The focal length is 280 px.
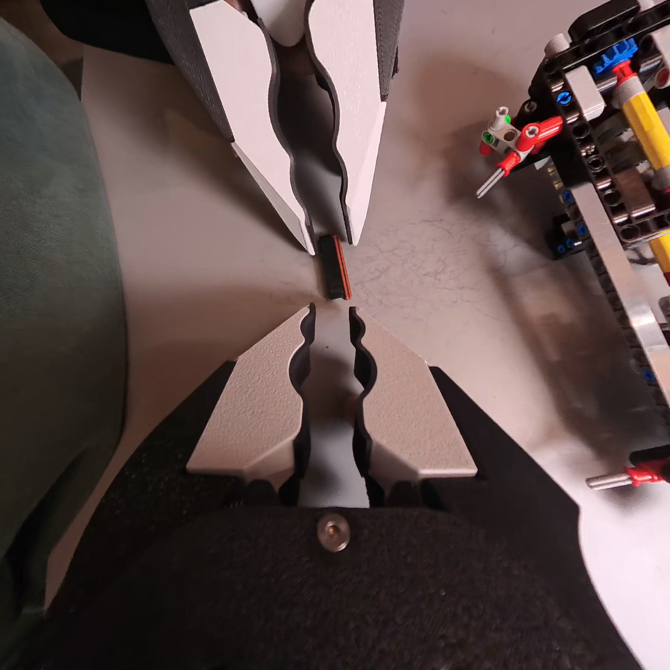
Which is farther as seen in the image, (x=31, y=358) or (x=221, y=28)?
(x=31, y=358)

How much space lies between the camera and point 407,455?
6.7 cm

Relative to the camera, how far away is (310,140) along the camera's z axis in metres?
0.185

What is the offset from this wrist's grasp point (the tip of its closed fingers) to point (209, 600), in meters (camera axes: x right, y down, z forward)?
(-0.019, 0.054, -0.111)

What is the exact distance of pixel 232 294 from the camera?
170mm

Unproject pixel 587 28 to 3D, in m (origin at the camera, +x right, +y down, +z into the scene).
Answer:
(0.104, -0.127, 0.116)

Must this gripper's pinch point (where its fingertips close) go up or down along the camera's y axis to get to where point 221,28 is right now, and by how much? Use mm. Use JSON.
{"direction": "up", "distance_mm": 101}

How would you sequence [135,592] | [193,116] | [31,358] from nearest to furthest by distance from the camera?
[135,592] < [31,358] < [193,116]

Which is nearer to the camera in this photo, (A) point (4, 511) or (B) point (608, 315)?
(A) point (4, 511)

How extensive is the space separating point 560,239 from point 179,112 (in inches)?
10.08

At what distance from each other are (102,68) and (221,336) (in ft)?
0.747

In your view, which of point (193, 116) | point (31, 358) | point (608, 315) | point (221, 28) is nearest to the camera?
point (221, 28)

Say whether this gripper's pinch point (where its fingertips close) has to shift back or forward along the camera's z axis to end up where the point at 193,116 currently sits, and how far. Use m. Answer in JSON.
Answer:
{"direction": "forward", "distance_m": 0.042}

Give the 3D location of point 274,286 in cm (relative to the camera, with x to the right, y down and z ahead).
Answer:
(-3.6, -2.9, 16.9)

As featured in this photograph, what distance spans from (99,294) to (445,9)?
0.297m

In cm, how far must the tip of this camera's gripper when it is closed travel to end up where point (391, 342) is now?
5.4

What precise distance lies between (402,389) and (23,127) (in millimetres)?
245

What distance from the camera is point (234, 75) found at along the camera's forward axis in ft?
0.371

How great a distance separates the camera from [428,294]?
0.162m

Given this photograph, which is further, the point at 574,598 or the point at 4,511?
the point at 4,511

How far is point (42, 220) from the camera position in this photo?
0.149 meters

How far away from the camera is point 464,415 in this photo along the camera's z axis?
0.076 m

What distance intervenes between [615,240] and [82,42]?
14.56 inches

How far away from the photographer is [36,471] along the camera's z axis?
0.125 m

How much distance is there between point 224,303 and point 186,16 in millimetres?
119

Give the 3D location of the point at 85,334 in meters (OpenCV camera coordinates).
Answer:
(-0.136, 0.000, 0.153)

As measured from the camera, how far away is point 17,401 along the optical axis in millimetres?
122
